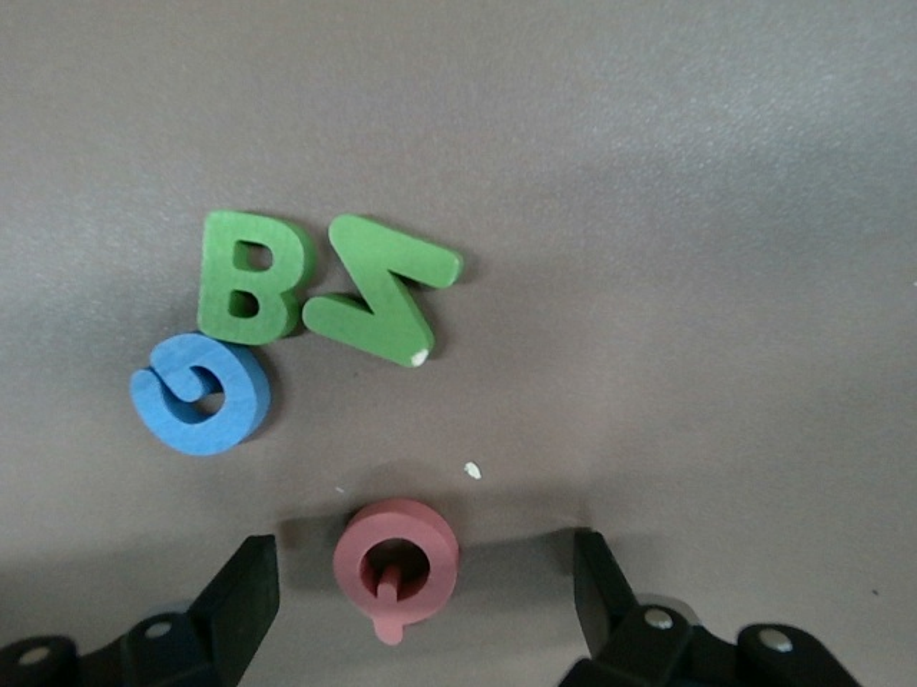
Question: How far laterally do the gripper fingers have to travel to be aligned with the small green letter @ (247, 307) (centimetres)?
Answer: left: 4.3

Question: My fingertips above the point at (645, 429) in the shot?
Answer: no

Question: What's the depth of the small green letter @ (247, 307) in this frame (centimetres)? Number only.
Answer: 13.7

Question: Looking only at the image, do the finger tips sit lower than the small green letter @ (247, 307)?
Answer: yes

